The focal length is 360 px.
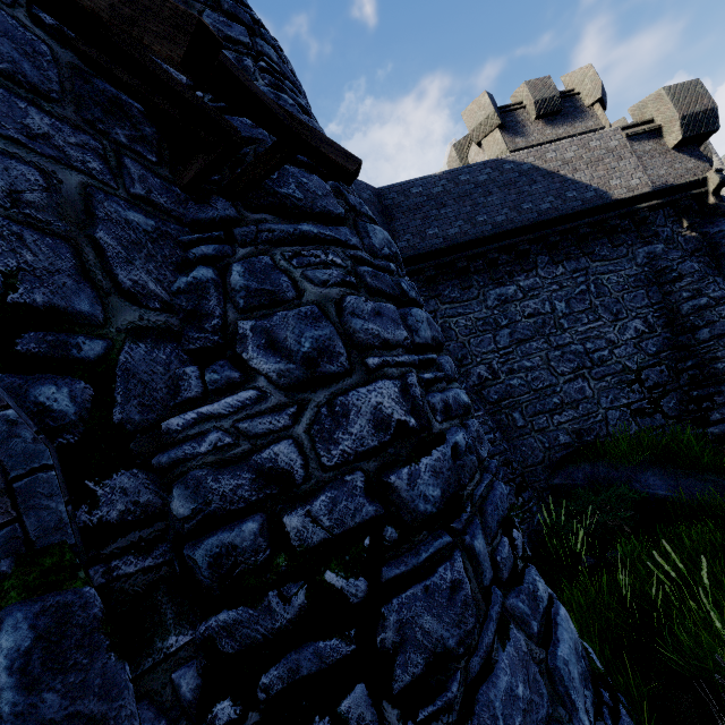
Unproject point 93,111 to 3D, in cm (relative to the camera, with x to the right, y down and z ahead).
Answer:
(-181, -168, 243)

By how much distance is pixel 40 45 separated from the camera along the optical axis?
227 cm

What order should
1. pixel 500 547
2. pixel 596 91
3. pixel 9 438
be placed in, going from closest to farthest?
1. pixel 9 438
2. pixel 500 547
3. pixel 596 91

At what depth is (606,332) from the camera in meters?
10.7

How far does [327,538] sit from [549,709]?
6.71 ft

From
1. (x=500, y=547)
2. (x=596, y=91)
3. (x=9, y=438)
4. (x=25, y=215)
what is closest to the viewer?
(x=9, y=438)

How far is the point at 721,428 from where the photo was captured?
9.61 metres

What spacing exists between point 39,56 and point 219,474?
9.15 feet

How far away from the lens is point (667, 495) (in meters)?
7.91

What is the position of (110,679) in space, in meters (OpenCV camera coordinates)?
(-0.92, 1.15, 1.32)

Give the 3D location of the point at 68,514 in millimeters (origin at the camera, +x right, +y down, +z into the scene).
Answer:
(-1227, 636, 1513)

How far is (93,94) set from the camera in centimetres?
248

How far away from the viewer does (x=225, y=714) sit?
66.5 inches

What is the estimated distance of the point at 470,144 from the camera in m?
18.4

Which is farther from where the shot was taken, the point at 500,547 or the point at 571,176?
the point at 571,176

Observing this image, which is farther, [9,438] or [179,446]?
[179,446]

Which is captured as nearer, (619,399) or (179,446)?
(179,446)

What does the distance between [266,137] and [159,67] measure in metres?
1.56

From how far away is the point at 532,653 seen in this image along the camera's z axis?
2.69 metres

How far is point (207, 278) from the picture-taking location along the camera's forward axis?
254 centimetres

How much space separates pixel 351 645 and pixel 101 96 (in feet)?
12.6

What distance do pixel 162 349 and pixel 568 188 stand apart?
13.0 metres

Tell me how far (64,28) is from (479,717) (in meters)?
5.03
